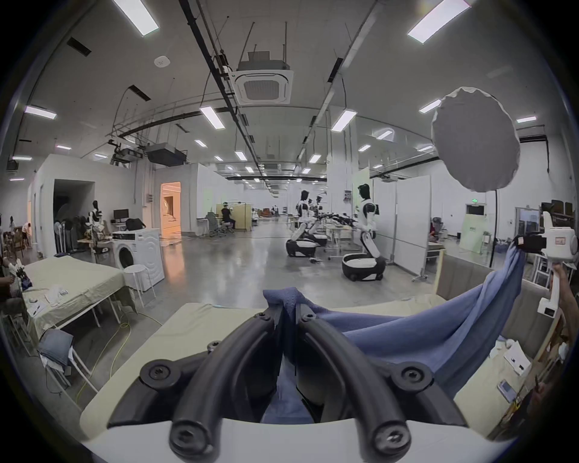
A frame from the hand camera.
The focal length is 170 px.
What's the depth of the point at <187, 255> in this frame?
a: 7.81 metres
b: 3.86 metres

b

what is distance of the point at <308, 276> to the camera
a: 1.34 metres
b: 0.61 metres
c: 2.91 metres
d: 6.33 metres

c

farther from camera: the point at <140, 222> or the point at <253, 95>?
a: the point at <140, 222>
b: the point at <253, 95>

b

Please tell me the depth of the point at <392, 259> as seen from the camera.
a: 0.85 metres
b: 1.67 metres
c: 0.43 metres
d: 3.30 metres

d

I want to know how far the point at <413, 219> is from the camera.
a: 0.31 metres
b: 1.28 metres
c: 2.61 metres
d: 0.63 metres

c

